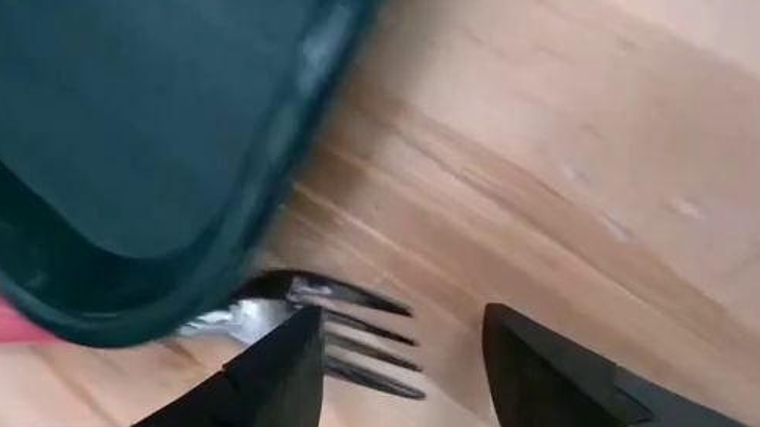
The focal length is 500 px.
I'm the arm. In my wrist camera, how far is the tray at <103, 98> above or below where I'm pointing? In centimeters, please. Up: 4.3 centimeters.
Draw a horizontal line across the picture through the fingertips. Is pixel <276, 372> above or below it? Below.
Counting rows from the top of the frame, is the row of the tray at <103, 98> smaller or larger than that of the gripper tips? Smaller.
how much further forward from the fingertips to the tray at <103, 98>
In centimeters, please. Approximately 5.8 centimeters.
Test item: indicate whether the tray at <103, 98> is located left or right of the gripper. Left.
